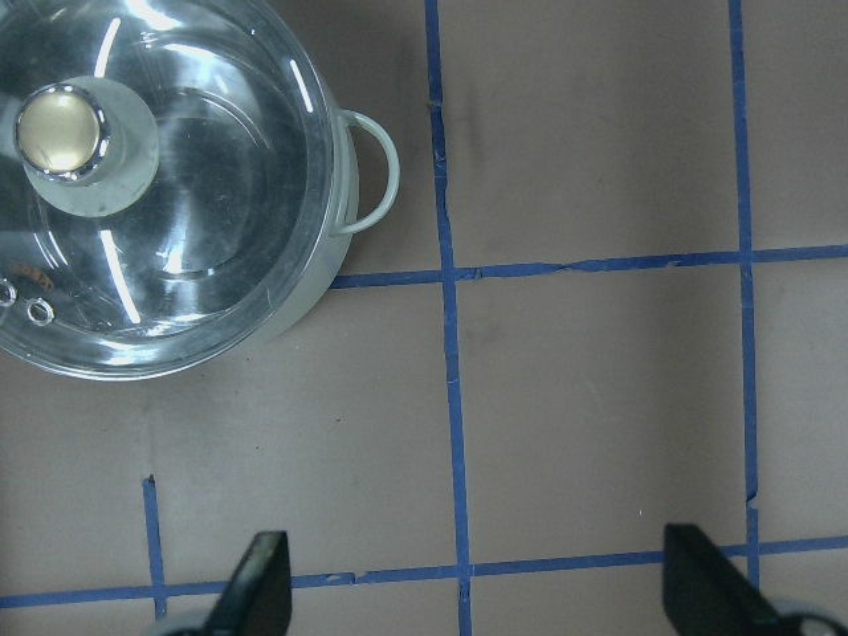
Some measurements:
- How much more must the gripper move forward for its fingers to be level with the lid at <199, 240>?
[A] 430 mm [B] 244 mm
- [B] 244 mm
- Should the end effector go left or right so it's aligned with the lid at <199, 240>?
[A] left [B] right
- [A] left
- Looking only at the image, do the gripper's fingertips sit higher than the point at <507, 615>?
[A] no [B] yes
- [B] yes
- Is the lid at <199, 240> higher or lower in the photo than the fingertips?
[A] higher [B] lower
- [A] higher
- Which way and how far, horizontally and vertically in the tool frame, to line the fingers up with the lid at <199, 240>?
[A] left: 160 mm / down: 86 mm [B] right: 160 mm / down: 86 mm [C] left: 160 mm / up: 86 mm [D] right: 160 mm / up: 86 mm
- [C] left: 160 mm / up: 86 mm
